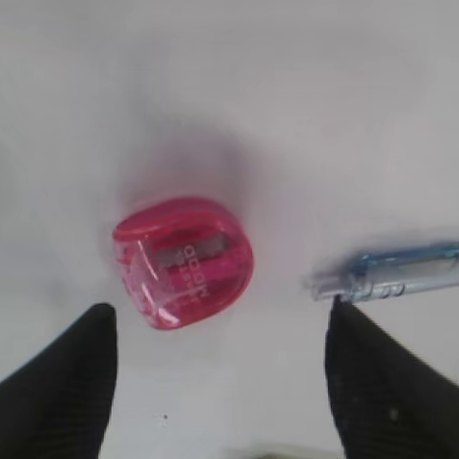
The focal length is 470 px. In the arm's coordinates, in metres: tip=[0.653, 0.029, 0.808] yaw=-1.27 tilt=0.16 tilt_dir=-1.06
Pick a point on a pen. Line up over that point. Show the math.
Pen: pixel (415, 271)
Spot straight below the gripper: (210, 292)
Error right in the image: about 0.072 m
Error up in the image: about -0.002 m
Image right, in the arm's axes = (cos(yaw), sin(yaw)) = (cos(-1.27), sin(-1.27)) = (0.296, -0.955)
Image up, in the arm's axes = (-sin(yaw), cos(yaw)) = (0.955, 0.296)
Move = error right * image right + error up * image up = 0.072 * (0.296, -0.955) + (-0.002) * (0.955, 0.296) = (0.019, -0.069) m
New position = tip + move = (0.653, 0.029) + (0.019, -0.069) = (0.672, -0.040) m
Length of the move = sqrt(0.019^2 + (-0.069)^2) = 0.072 m
Lined up already (within 0.02 m)? 0.072 >= 0.02, so no
